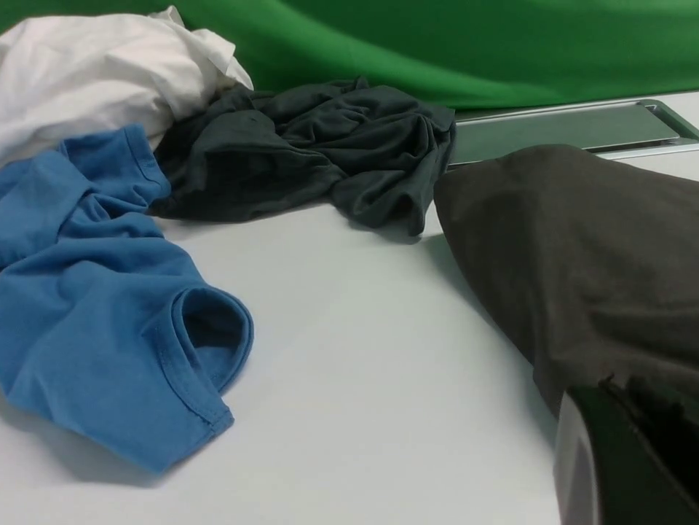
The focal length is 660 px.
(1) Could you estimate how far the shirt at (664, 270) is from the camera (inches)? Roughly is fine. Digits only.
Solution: 14
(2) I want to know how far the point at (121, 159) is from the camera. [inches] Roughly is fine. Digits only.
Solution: 20
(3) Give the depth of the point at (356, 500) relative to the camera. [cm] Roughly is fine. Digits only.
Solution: 30
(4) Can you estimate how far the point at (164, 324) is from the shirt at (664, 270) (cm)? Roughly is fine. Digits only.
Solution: 28
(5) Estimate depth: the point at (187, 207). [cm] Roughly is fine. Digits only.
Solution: 54
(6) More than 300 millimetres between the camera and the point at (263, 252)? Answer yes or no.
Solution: yes
